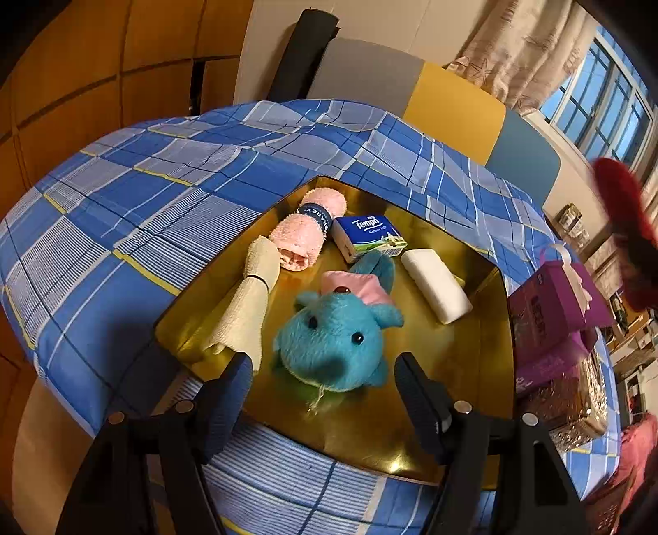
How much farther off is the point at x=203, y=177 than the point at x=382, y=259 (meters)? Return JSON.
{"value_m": 0.086}
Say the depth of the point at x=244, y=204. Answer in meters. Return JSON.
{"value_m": 0.314}
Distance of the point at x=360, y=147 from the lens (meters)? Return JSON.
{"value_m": 0.516}
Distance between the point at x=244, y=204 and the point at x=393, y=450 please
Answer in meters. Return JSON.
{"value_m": 0.325}
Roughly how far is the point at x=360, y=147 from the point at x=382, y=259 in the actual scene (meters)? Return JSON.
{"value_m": 0.400}
